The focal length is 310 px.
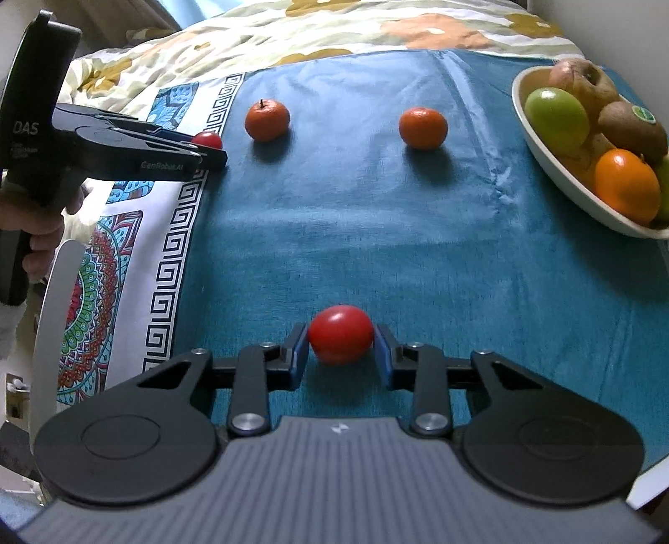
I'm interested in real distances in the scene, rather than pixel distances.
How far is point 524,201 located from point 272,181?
190 millimetres

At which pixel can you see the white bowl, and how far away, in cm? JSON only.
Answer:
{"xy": [543, 151], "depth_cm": 17.2}

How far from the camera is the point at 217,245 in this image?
21.6cm

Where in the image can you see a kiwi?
[633, 125]

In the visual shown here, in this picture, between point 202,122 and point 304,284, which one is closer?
point 304,284

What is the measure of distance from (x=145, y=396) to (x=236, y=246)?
0.16 metres

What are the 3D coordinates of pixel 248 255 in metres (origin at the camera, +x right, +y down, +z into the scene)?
(-0.062, -0.002, 0.208)

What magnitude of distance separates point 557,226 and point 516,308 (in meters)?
0.07

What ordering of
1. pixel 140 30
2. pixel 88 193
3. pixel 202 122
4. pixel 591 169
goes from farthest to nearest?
1. pixel 140 30
2. pixel 88 193
3. pixel 202 122
4. pixel 591 169

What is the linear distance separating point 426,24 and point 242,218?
0.83 m

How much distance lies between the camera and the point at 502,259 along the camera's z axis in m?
0.18

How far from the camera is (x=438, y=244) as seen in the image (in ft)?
0.63

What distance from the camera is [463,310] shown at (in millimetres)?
170

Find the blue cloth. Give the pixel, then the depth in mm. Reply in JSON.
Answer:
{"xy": [376, 234], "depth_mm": 201}

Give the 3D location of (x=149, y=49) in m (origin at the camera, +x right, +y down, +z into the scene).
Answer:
(-0.741, -0.823, 0.846)

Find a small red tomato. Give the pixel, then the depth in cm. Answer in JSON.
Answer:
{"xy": [341, 333], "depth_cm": 13.3}

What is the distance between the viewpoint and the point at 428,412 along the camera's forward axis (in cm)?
6.1

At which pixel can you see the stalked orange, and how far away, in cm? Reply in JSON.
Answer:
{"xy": [267, 116], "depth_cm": 23.6}

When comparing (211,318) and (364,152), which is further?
(364,152)

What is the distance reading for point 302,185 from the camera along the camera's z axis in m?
0.23

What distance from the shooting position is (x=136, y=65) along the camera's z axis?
2.582 feet

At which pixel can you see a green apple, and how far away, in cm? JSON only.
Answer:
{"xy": [556, 114], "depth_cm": 16.9}

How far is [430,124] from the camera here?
205 millimetres
